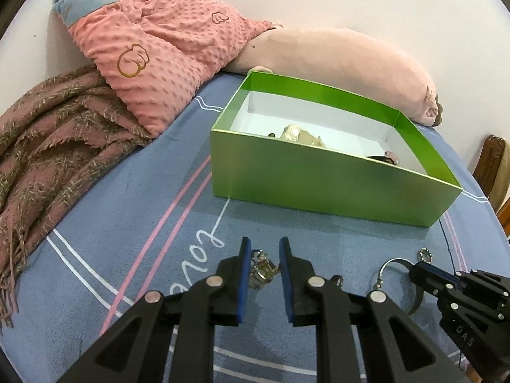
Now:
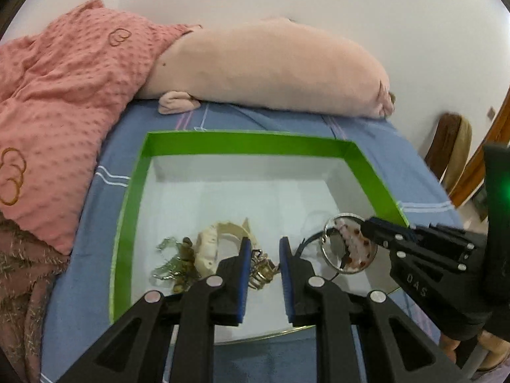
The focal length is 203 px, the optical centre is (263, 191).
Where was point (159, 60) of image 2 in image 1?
[250, 43]
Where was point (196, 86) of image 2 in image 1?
[279, 66]
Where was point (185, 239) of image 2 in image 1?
[270, 134]
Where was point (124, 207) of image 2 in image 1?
[237, 90]
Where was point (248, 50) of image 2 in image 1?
[321, 46]
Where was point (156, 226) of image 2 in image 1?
[244, 132]
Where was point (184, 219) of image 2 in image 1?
[267, 133]
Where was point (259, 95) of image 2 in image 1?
[328, 81]
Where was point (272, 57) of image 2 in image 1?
[339, 53]
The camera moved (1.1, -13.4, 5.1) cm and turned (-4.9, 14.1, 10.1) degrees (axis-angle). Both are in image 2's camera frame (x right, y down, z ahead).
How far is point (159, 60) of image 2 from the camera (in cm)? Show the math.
Same point in image 1: (250, 43)
Lens distortion: too large to triangulate
Depth ≈ 32.6 cm
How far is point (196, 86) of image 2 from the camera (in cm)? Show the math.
Same point in image 1: (279, 66)
Lens distortion: too large to triangulate
Depth ≈ 35.2 cm
